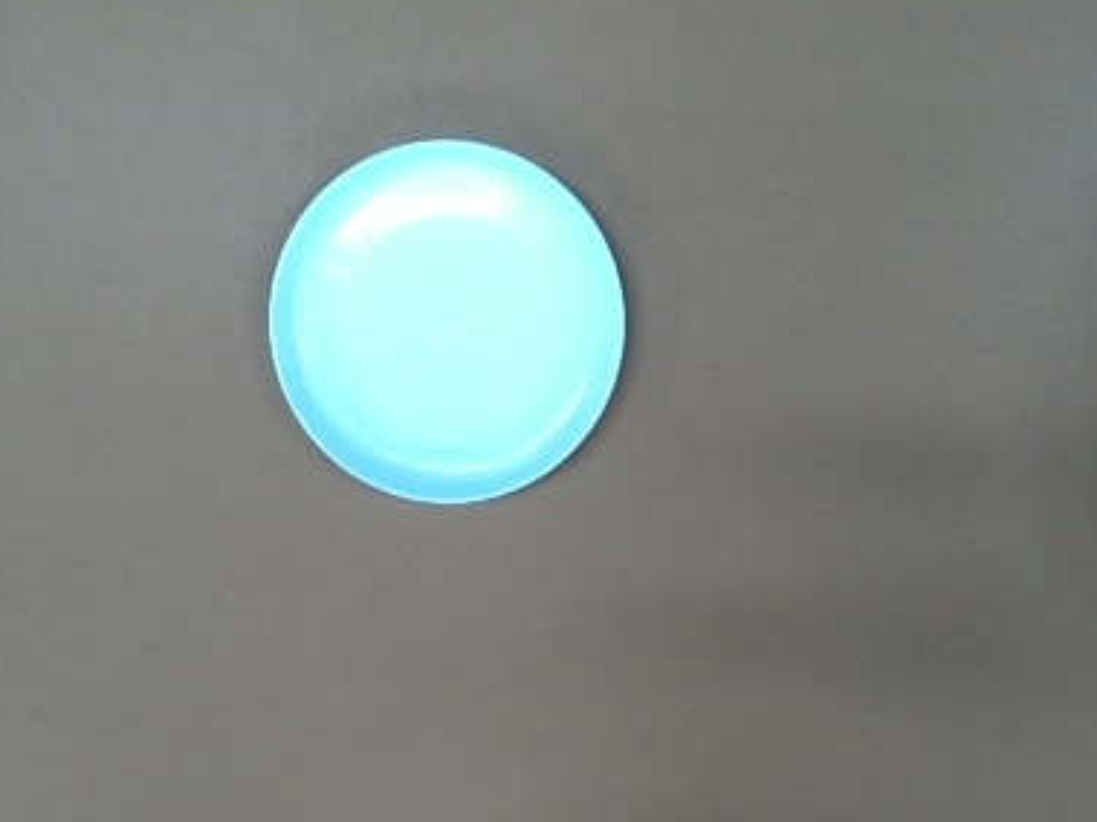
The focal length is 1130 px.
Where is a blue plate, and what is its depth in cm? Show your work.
Pixel: (447, 296)
Endpoints: (447, 140), (447, 502)
Size in the image = 502 − 140 = 362 px
True size ≈ 18.4 cm
Distance from the camera = focal length × true size / size in the image = 1130 × 18.4 / 362 = 57.4 cm
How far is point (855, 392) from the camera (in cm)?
58.3
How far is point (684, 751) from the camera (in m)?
0.634
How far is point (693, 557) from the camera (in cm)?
60.9
